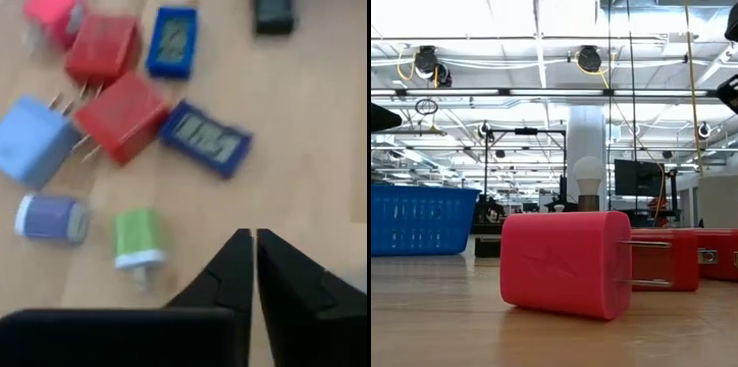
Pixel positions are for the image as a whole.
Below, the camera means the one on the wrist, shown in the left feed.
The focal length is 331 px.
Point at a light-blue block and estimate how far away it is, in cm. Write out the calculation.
Position in the image: (31, 143)
Opposite edges: (5, 173), (56, 108)
Size in the image = sqrt((56 - 5)**2 + (173 - 108)**2) = 83 px
Actual size ~ 5.6 cm
Distance = focal length * actual size / size in the image = 331 * 5.6 / 83 = 22.3 cm
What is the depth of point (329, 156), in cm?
24.4
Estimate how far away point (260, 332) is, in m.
0.21
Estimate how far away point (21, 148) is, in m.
0.22
